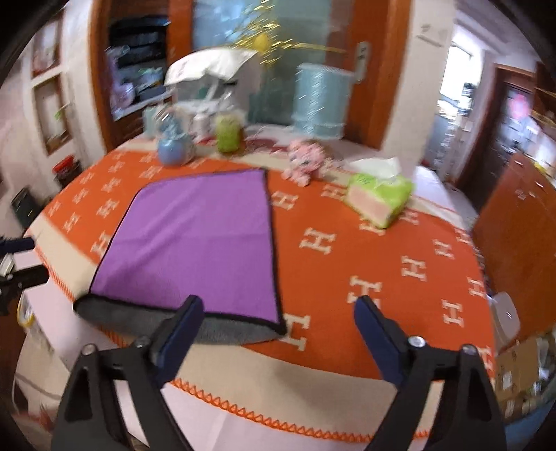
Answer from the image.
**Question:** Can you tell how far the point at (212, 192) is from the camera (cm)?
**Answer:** 38.7 cm

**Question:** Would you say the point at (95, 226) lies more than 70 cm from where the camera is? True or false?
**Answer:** False

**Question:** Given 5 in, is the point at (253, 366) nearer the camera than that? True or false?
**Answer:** False

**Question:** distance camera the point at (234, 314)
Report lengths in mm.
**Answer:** 209 mm

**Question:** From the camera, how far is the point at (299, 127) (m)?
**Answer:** 0.478 m

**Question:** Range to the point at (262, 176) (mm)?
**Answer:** 431 mm

